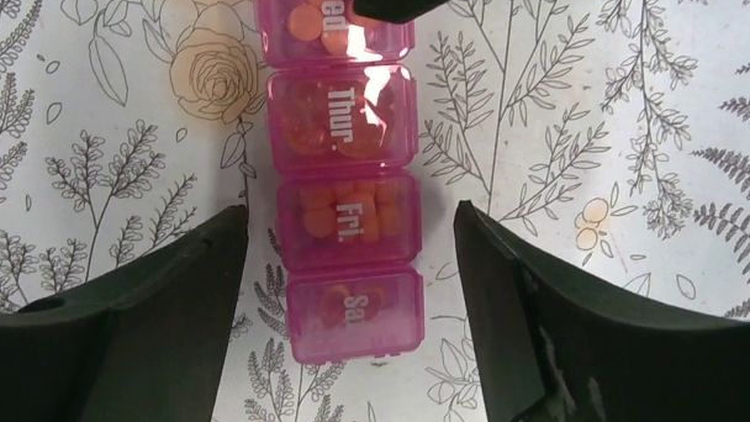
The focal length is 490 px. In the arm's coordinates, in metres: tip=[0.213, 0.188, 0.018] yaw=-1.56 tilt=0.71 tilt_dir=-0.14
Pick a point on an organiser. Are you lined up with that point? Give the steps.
Organiser: pixel (357, 312)
Going straight down, the gripper lands at: (351, 216)
Gap right in the image ≈ 0.000 m
Gap up in the image ≈ -0.023 m
Image right, in the arm's axes = (cos(yaw), sin(yaw)) = (cos(-1.56), sin(-1.56)) = (0.011, -1.000)
Image up, in the arm's axes = (-sin(yaw), cos(yaw)) = (1.000, 0.011)
Move = gap right × image right + gap up × image up = 0.000 × (0.011, -1.000) + (-0.023) × (1.000, 0.011) = (-0.023, 0.000) m
Goal = tip + move = (0.213, 0.188) + (-0.023, 0.000) = (0.190, 0.188) m
Distance to move = √((-0.023)² + 0.000²) = 0.023 m
Lined up (within 0.02 m)? 0.023 ≥ 0.02, so no
